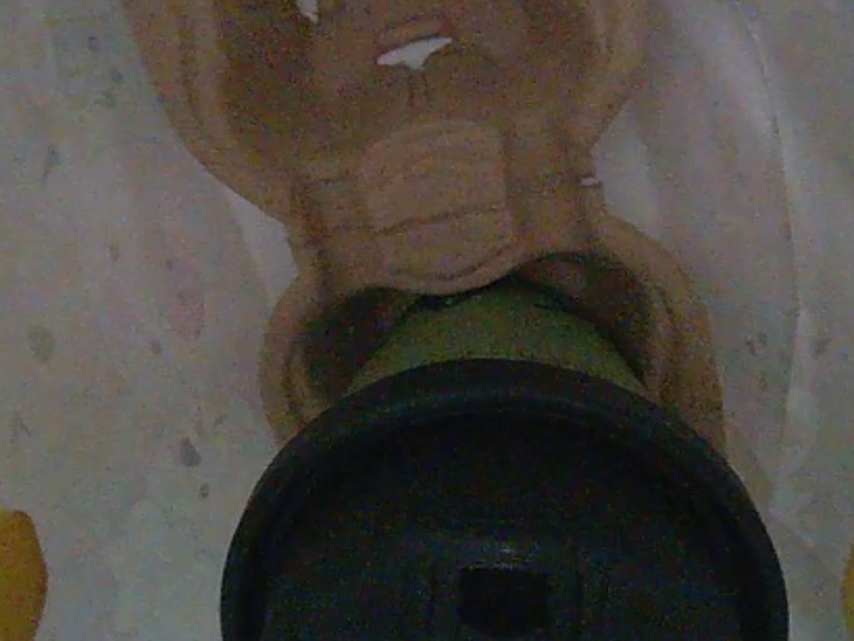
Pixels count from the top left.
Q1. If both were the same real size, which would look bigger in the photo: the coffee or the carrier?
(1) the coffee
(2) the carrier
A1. (1) the coffee

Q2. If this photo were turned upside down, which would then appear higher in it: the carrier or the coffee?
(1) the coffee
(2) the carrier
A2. (1) the coffee

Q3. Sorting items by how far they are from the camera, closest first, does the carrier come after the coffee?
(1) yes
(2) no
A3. (1) yes

